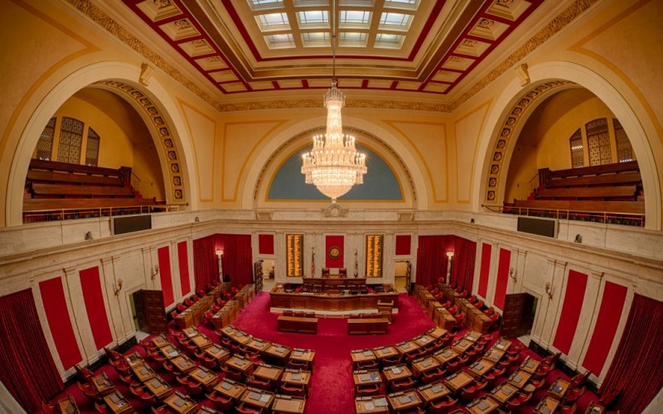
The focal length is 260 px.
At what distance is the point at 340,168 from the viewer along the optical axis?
23.8 feet

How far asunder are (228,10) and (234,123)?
21.6 feet

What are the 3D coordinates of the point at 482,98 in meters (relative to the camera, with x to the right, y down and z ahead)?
(5.93, -4.27, 10.38)

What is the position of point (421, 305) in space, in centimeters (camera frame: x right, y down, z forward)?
(400, 437, 1178)

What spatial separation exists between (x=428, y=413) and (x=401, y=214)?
881 cm

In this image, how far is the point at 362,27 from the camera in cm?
781

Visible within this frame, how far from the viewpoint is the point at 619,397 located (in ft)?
18.3

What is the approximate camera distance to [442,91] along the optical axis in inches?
458

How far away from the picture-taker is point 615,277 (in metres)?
6.14

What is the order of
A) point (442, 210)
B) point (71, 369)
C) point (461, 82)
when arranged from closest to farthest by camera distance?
point (71, 369) < point (461, 82) < point (442, 210)

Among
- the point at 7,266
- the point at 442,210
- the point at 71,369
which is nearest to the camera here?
the point at 7,266

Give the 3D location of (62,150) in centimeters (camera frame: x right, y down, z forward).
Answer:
(-970, -205, 955)

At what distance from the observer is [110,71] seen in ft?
23.6

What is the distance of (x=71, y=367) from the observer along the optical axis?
6543 millimetres

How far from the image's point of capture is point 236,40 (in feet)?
26.9

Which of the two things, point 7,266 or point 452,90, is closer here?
point 7,266

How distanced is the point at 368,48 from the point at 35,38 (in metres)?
8.29

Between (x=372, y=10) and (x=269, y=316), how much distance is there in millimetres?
10924

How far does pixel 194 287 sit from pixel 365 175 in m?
9.64

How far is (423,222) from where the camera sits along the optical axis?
1306 centimetres

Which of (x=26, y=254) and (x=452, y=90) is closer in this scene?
(x=26, y=254)

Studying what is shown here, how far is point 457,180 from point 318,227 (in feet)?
23.3

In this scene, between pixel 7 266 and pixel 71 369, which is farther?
pixel 71 369
